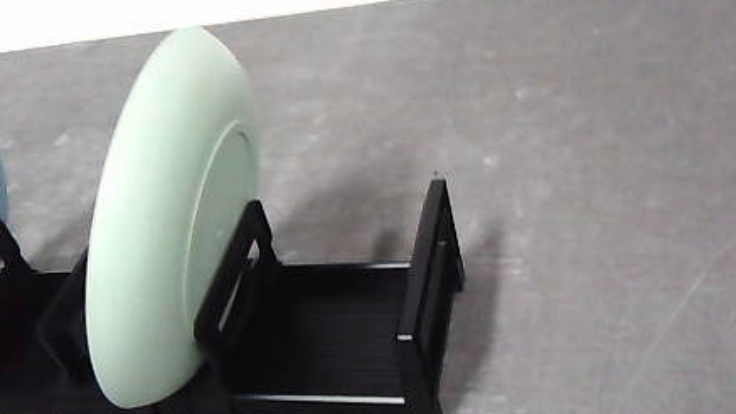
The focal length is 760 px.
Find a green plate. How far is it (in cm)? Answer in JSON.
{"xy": [167, 222], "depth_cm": 32.4}
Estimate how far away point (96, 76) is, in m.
0.80
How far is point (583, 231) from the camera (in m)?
0.47
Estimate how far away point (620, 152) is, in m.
0.52
